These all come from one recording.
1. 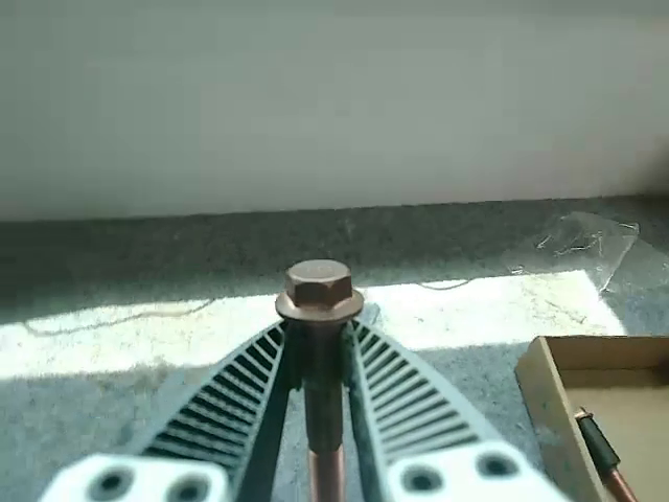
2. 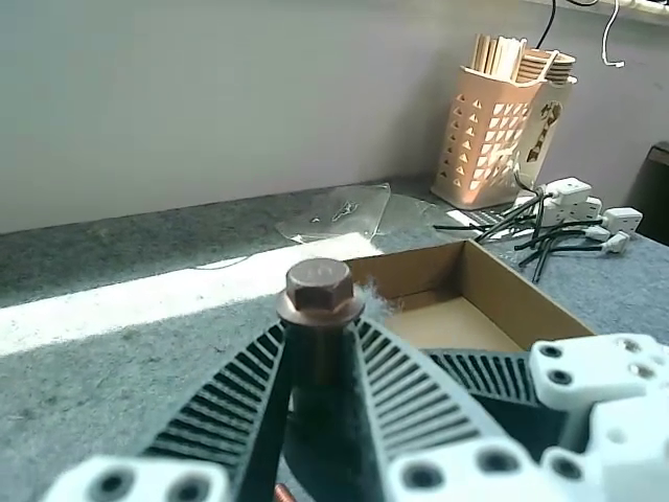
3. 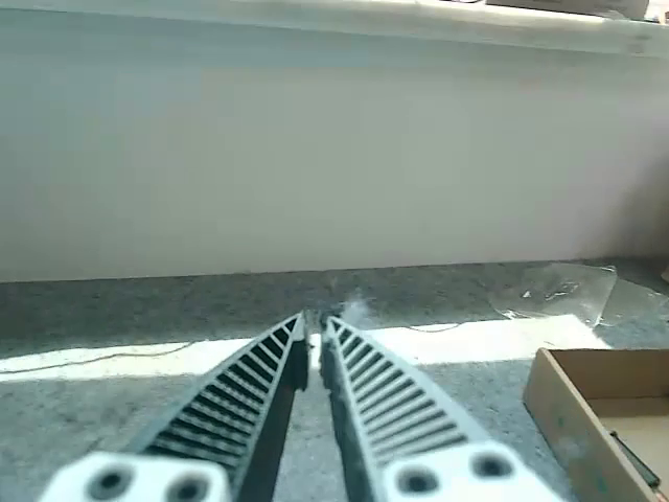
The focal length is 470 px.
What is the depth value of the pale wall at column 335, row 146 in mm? 467 millimetres
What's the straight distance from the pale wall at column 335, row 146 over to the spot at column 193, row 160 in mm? 136 millimetres
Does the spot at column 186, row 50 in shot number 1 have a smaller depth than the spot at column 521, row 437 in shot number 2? no
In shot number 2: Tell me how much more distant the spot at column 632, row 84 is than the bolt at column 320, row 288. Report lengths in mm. 753 millimetres
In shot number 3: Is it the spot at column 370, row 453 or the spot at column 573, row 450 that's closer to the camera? the spot at column 370, row 453
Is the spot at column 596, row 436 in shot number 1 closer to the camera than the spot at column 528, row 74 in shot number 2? yes
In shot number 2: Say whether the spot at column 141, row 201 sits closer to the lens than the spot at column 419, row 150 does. yes
